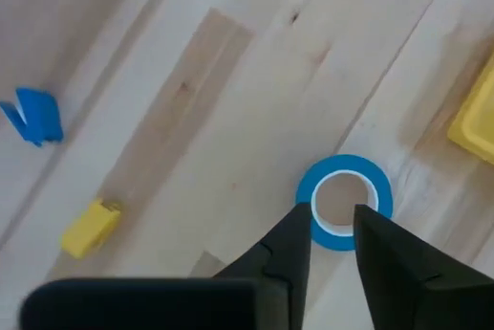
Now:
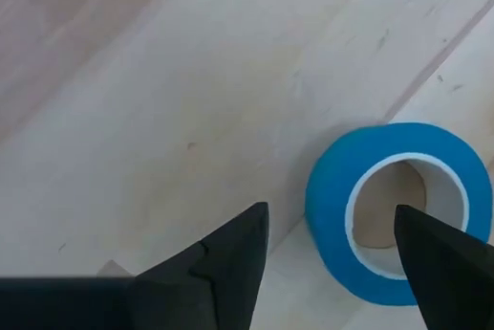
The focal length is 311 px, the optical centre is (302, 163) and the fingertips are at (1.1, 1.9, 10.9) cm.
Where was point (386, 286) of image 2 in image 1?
[333, 239]
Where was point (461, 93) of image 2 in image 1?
[376, 129]
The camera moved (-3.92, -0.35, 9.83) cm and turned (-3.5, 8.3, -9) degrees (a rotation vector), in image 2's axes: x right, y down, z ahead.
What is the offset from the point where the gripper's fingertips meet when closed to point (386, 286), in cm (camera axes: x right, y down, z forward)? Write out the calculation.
Same point in image 1: (333, 239)
Lens distortion: small
Without the rotation = (333, 239) rotated by (3.5, -8.3, 9) degrees = (277, 219)
Disparity in x = 277 - 386 = -109 px
Pixels from centre = 277 - 302 = -25 px
Depth = (focal length · move right - pixels from centre · move ahead) / disparity = (311 · (-3.92) - (-25) · 9.83) / (-109) = (-1219.12 - (-245.75)) / (-109) = -973.37 / (-109) = 8.9 cm
Right of the camera = (x - centre x) · depth / focal length = (386 - 302) · 8.9 / 311 = 2.4 cm
Down from the camera = (y - centre y) · depth / focal length = (286 - 163) · 8.9 / 311 = 3.5 cm
From the fingertips = (right, down, depth) - fingertips = (2.4, 3.5, 8.9) - (1.1, 1.9, 10.9) = (1.3, 1.6, -2.0) cm
Between the fingers? yes
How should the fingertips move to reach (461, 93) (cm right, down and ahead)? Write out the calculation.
Same point in image 1: (376, 129)
Lens distortion: small
Without the rotation = (376, 129) rotated by (3.5, -8.3, 9) degrees = (336, 119)
Disparity in x = 336 - 461 = -125 px
Pixels from centre = 336 - 302 = 34 px
Depth = (focal length · move right - pixels from centre · move ahead) / disparity = (311 · (-3.92) - 34 · 9.83) / (-125) = (-1219.12 - 334.22) / (-125) = -1553.34 / (-125) = 12.4 cm
Right of the camera = (x - centre x) · depth / focal length = (461 - 302) · 12.4 / 311 = 6.3 cm
Down from the camera = (y - centre y) · depth / focal length = (93 - 163) · 12.4 / 311 = -2.8 cm
From the fingertips = (right, down, depth) - fingertips = (6.3, -2.8, 12.4) - (1.1, 1.9, 10.9) = (5.2, -4.7, 1.5) cm
Between the fingers? no
